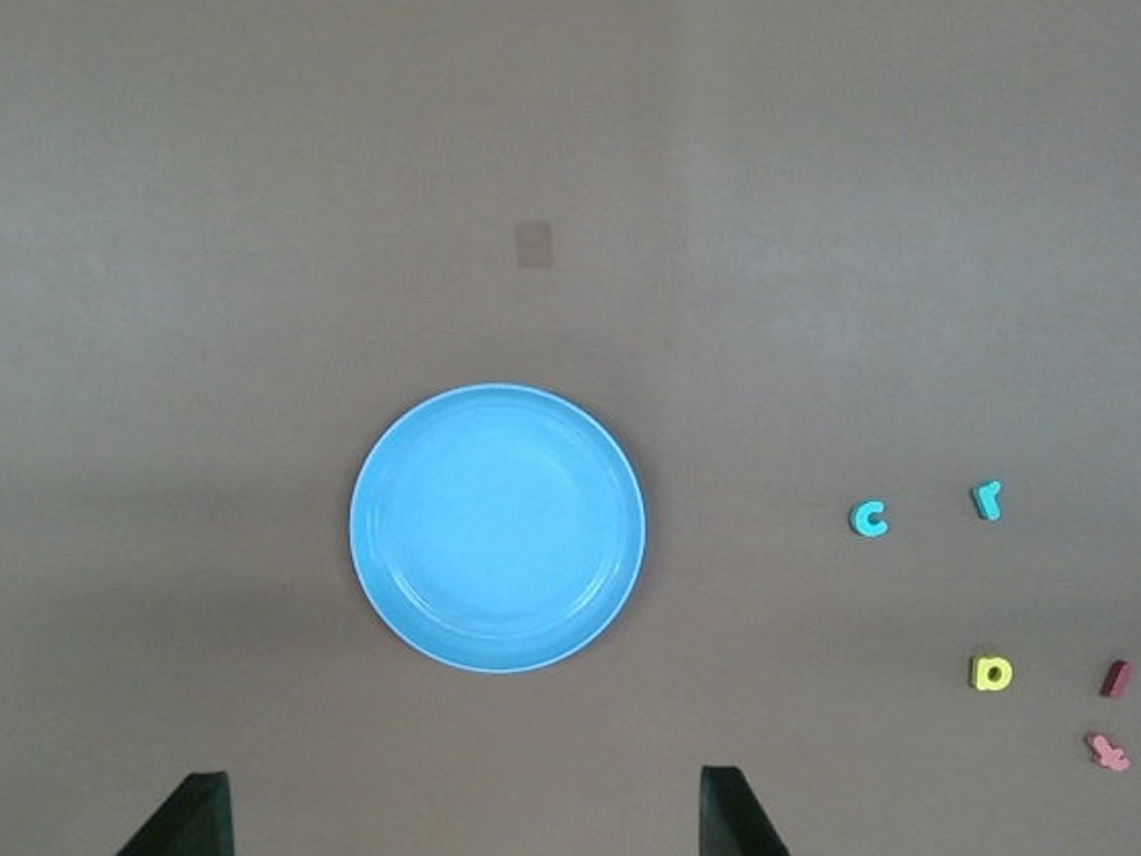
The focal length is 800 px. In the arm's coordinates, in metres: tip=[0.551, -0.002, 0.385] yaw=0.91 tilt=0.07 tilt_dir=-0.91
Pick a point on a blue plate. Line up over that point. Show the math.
Blue plate: pixel (498, 519)
Going straight down, the gripper lands at: (516, 488)
Error right in the picture ≈ -0.013 m
Error up in the picture ≈ -0.021 m
Picture right, in the arm's axes = (cos(yaw), sin(yaw)) = (cos(0.91), sin(0.91)) = (0.614, 0.790)
Picture up, in the arm's axes = (-sin(yaw), cos(yaw)) = (-0.790, 0.614)
Move = error right · picture right + error up · picture up = -0.013 · (0.614, 0.790) + (-0.021) · (-0.790, 0.614) = (0.009, -0.023) m
Target = tip + move = (0.551, -0.002) + (0.009, -0.023) = (0.560, -0.025) m
Length of the move = √(0.009² + (-0.023)²) = 0.025 m
Already lined up (within 0.02 m)? 0.025 ≥ 0.02, so no
